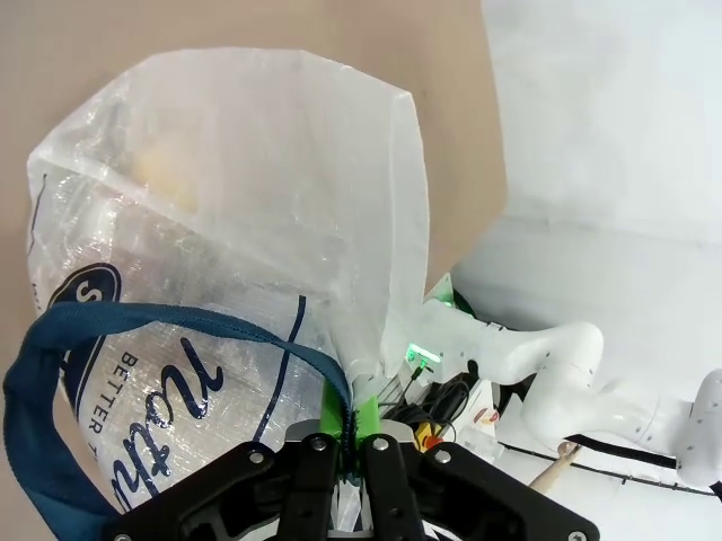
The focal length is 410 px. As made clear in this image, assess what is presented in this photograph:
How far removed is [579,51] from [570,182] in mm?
338

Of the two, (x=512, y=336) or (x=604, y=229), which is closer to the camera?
(x=512, y=336)

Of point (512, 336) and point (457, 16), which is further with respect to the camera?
point (512, 336)

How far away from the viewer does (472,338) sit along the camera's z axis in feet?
2.461

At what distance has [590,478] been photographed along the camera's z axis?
48.97 inches

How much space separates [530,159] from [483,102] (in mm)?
415

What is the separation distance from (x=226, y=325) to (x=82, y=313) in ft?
0.216

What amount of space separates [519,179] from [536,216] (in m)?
0.117

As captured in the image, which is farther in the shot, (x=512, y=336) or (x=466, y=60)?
(x=512, y=336)

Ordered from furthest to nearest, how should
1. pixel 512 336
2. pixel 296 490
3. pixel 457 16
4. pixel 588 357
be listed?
pixel 512 336, pixel 588 357, pixel 457 16, pixel 296 490

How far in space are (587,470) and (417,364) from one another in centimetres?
104.0

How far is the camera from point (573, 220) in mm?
986

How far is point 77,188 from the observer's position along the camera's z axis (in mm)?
185

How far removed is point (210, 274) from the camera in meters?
0.180

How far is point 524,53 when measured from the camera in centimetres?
81.0

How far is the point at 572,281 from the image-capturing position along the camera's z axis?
3.578 feet

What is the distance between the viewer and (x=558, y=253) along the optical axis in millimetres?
1074

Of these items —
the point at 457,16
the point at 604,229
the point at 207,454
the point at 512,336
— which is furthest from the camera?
the point at 604,229

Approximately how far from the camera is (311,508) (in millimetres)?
77

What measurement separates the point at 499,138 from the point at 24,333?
2.460 ft

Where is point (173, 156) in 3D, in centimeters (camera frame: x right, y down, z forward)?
(-10.6, -6.8, 20.9)

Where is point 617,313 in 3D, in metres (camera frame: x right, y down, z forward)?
(0.749, 0.110, 1.032)

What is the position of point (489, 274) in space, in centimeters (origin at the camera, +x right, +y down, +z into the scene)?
(42.0, -0.6, 130.0)
